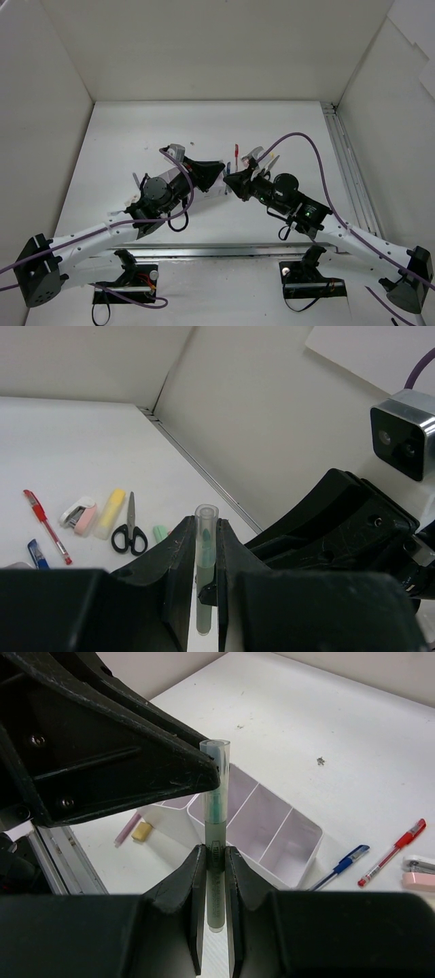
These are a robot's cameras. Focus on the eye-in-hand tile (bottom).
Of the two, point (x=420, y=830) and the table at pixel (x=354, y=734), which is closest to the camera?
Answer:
point (x=420, y=830)
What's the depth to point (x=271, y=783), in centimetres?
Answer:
~49.4 cm
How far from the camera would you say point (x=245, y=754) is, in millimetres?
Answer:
~548 mm
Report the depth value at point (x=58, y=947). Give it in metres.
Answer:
~0.030 m
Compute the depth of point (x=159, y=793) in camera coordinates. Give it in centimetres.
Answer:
~12.2 cm
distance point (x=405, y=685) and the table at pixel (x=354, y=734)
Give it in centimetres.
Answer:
~16.6 cm
